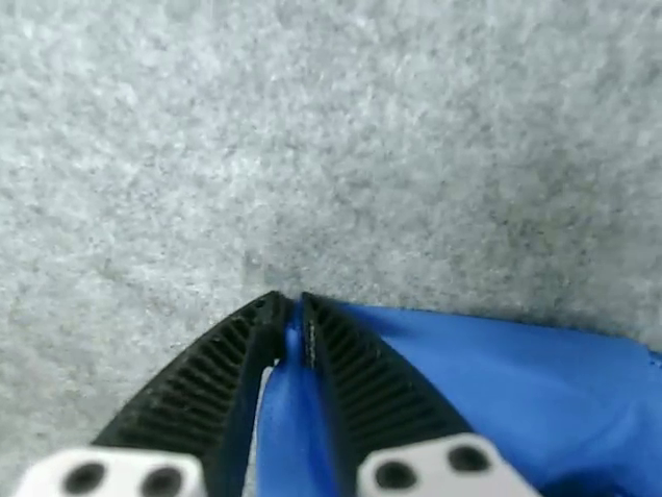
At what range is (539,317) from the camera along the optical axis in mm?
131

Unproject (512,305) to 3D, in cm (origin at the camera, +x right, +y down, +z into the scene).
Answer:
(5.0, 1.6, 13.0)

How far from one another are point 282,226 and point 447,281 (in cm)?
4.7

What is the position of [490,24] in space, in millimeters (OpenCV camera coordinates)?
(34, -47, 100)

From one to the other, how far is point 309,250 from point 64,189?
0.06 m

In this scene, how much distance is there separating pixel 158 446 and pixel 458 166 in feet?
0.28

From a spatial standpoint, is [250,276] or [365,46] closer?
[365,46]

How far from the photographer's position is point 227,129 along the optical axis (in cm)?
11.1

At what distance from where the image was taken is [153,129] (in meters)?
0.11

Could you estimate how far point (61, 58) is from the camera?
105 millimetres

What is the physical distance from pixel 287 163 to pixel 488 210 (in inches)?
2.02

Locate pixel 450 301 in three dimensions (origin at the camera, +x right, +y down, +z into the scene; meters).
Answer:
(0.033, 0.015, 0.130)

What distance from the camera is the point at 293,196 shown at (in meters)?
0.12

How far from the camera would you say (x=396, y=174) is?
11.5 cm

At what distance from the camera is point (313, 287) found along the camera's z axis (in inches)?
5.16

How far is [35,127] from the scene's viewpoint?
112 millimetres

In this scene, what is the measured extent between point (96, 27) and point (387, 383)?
0.10m

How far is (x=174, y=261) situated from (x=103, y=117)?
40mm

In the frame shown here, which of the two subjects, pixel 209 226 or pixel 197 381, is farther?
pixel 209 226

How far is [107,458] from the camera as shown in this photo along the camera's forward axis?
0.249 feet

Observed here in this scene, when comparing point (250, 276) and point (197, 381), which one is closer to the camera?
point (197, 381)
